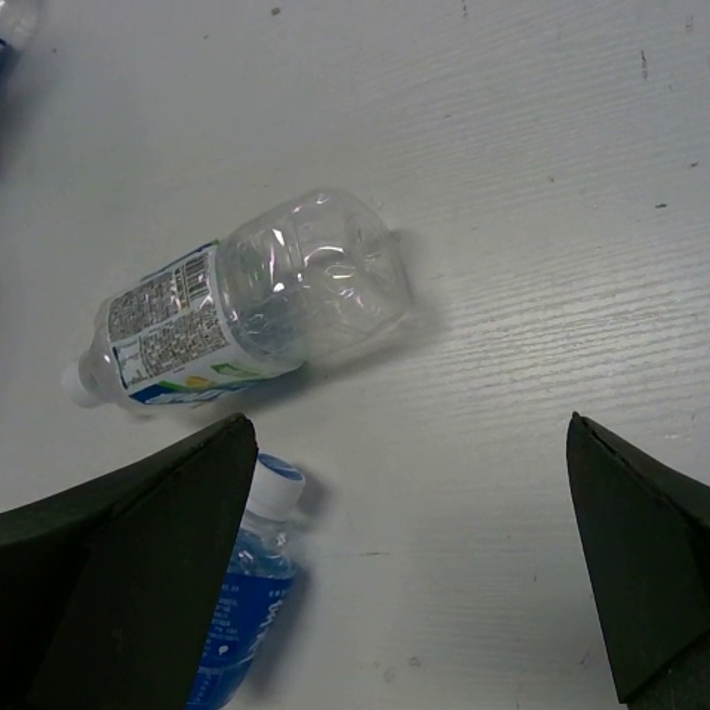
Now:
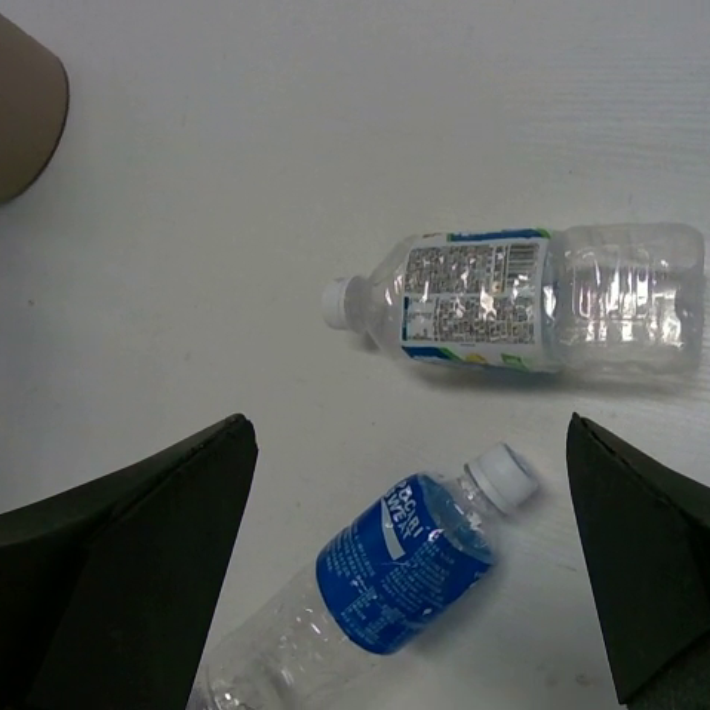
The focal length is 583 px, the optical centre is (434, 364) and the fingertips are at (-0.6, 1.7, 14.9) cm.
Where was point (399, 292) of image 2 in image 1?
[109, 346]
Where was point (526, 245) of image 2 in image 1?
[198, 257]
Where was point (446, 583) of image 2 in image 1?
[235, 612]
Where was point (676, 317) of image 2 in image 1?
[343, 271]
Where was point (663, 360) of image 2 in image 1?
[354, 316]
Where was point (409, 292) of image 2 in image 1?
[115, 341]
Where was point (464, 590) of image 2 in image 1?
[268, 614]
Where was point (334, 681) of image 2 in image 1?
out of view
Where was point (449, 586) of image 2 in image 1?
[242, 615]
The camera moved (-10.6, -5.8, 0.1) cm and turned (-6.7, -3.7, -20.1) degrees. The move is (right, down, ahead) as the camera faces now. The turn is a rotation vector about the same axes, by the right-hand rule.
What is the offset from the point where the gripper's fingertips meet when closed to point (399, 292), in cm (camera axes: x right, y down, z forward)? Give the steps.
Match in image 1: (109, 346)
Lens distortion: small
Corrected for the turn = (109, 346) rotated by (6.7, 3.7, 20.1) degrees = (187, 177)
Shift in x = 187 - 399 = -212 px
Pixels from centre = 187 - 434 = -247 px
Depth = (focal length * move right - pixels from centre * move ahead) / shift = (583 * (-10.6) - (-247) * 0.1) / (-212) = (-6179.8 - (-24.7)) / (-212) = -6155.1 / (-212) = 29.0 cm
Right of the camera = (x - centre x) * depth / focal length = (399 - 434) * 29.0 / 583 = -1.7 cm
Down from the camera = (y - centre y) * depth / focal length = (292 - 364) * 29.0 / 583 = -3.6 cm
Offset = (right, down, depth) - fingertips = (-1.7, -3.6, 29.0) - (-0.6, 1.7, 14.9) = (-1.1, -5.3, 14.1) cm
Between the fingers? no
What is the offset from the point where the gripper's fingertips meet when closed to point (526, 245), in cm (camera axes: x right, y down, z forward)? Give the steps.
Match in image 1: (198, 257)
Lens distortion: small
Corrected for the turn = (198, 257) rotated by (6.7, 3.7, 20.1) degrees = (296, 119)
Shift in x = 296 - 526 = -230 px
Pixels from centre = 296 - 434 = -138 px
Depth = (focal length * move right - pixels from centre * move ahead) / shift = (583 * (-10.6) - (-138) * 0.1) / (-230) = (-6179.8 - (-13.8)) / (-230) = -6166 / (-230) = 26.8 cm
Right of the camera = (x - centre x) * depth / focal length = (526 - 434) * 26.8 / 583 = 4.2 cm
Down from the camera = (y - centre y) * depth / focal length = (245 - 364) * 26.8 / 583 = -5.5 cm
Offset = (right, down, depth) - fingertips = (4.2, -5.5, 26.8) - (-0.6, 1.7, 14.9) = (4.8, -7.2, 11.9) cm
Between the fingers? no
